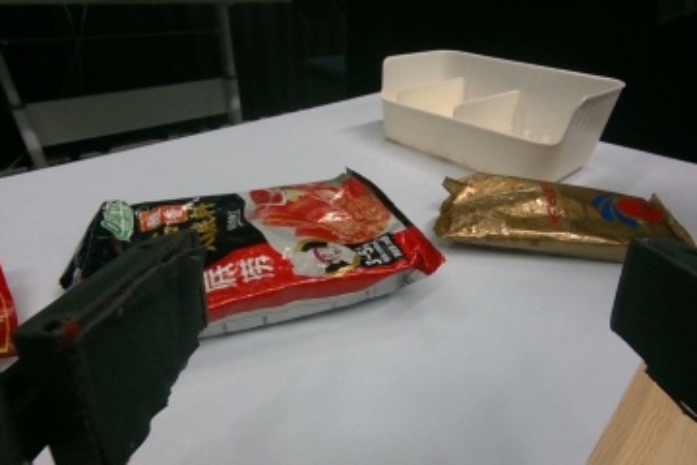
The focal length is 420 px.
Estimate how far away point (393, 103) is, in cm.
47.7
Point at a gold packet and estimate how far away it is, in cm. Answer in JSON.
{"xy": [560, 214], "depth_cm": 31.9}
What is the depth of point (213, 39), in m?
1.923
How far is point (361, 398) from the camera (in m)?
0.206
